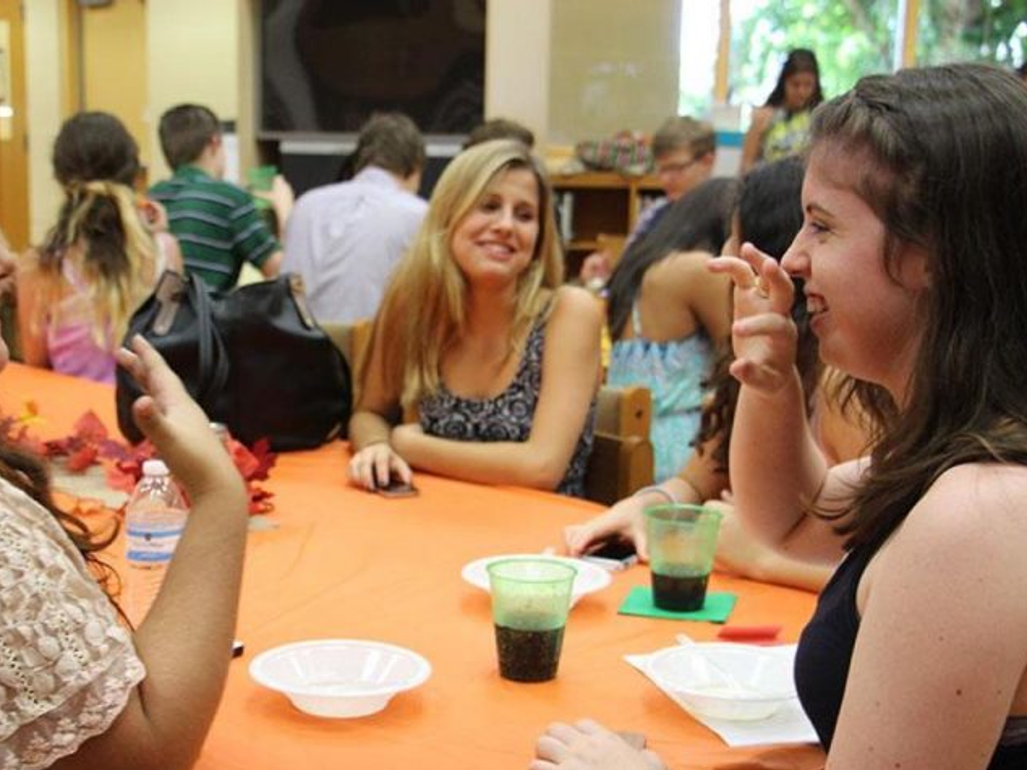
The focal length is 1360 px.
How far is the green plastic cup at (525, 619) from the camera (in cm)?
159.9
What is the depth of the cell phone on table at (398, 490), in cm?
264.6
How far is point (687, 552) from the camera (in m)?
1.864
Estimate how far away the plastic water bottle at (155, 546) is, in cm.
203.7
